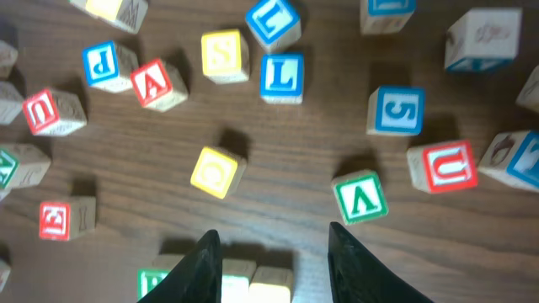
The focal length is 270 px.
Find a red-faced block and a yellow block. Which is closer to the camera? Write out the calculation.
Red-faced block: at (440, 162), depth: about 17.8 cm
Yellow block: at (216, 167), depth: about 20.3 cm
Compare the depths: 17.8 < 20.3
Answer: red-faced block
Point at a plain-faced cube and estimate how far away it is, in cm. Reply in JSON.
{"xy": [483, 34], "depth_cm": 17.4}
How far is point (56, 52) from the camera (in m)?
0.261
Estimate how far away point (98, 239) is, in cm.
25.4
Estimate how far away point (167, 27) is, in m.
0.242
